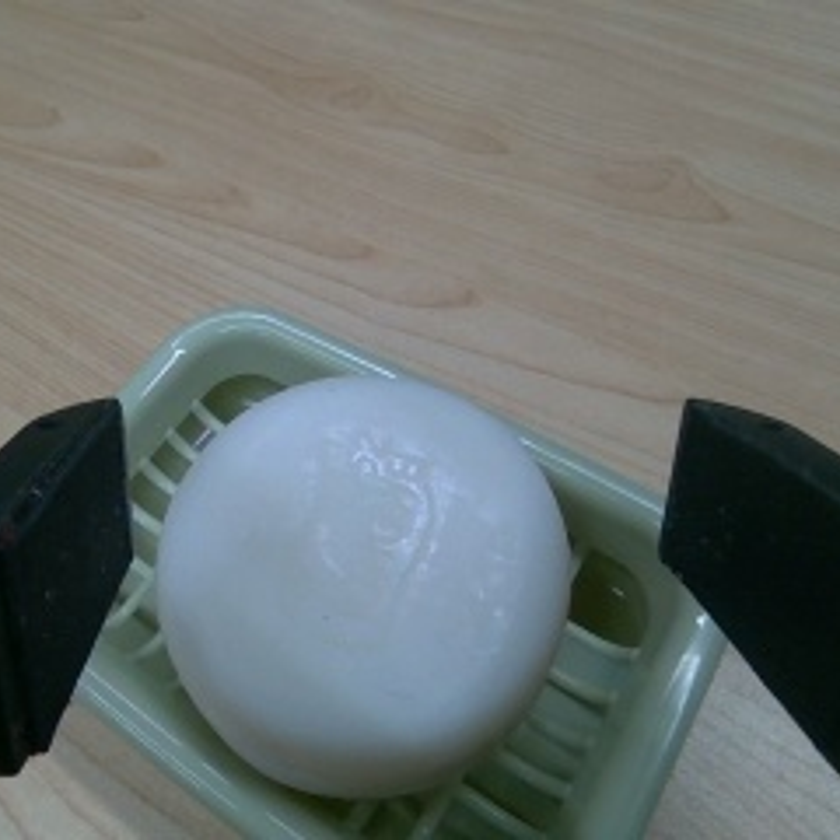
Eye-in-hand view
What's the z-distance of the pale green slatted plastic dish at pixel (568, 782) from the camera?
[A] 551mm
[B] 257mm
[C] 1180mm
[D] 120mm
D
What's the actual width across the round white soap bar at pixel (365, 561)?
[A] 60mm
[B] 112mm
A
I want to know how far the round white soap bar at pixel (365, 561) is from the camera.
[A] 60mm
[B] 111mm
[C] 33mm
B
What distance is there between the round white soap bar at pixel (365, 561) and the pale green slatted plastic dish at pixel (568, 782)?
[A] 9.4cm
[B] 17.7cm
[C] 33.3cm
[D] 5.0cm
D
